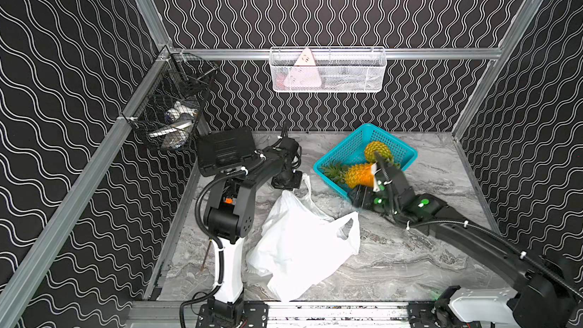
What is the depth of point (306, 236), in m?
0.807
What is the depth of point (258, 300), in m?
0.797
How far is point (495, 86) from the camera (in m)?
1.015
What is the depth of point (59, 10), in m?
0.548
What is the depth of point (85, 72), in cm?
61.3
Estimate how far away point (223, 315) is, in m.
0.661
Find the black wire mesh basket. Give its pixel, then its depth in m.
(166, 114), 0.859 m
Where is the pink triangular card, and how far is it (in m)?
(305, 73), 0.905 m
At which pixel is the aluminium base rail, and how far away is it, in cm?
(297, 318), 77.4 cm
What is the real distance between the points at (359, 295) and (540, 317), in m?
0.475
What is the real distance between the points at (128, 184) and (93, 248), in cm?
18.8
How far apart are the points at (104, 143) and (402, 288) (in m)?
0.923
